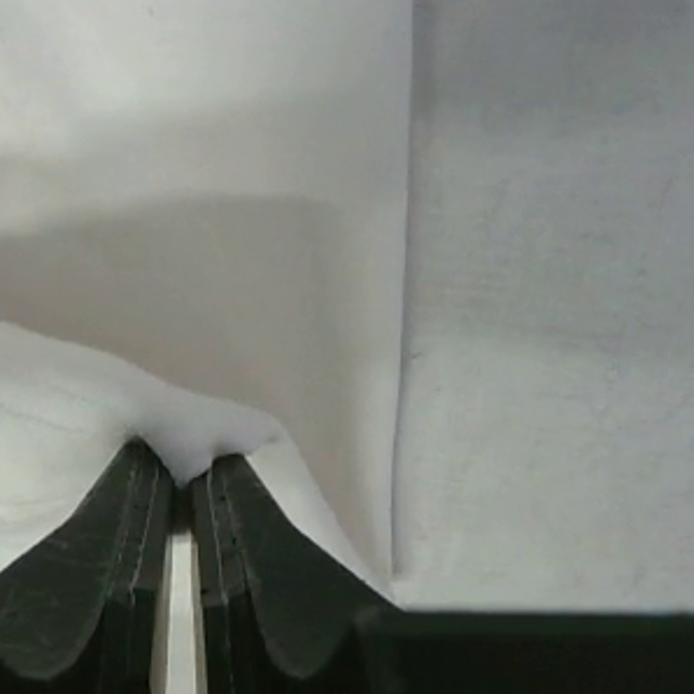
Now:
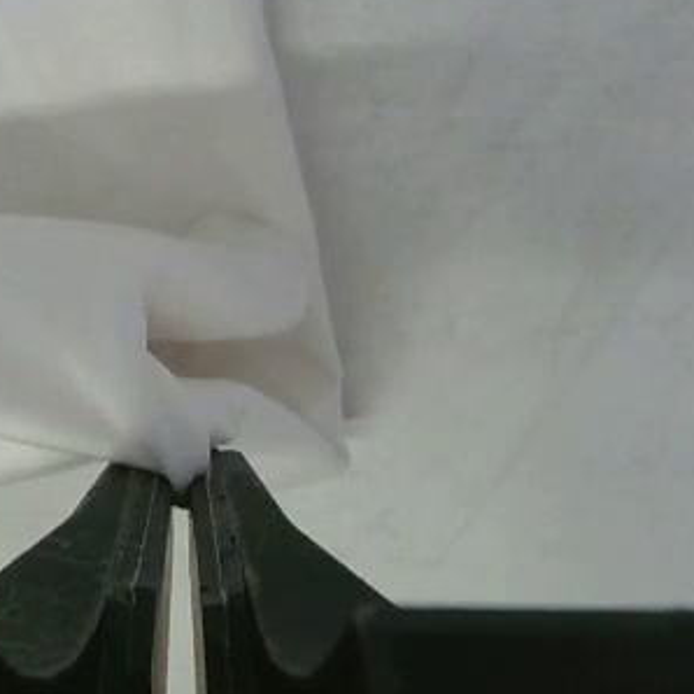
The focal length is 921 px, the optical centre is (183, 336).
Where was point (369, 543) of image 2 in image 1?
out of view
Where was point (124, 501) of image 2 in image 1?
on the gripper
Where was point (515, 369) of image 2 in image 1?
out of view
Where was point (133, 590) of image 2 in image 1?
on the gripper
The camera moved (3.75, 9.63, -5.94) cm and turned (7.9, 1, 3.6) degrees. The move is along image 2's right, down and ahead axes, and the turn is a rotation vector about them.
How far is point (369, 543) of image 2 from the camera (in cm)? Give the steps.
Match in image 1: out of view, so can't triangulate
Depth: about 36.1 cm
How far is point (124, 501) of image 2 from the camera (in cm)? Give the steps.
Match in image 1: it moves with the camera, so can't triangulate
Depth: about 11.1 cm
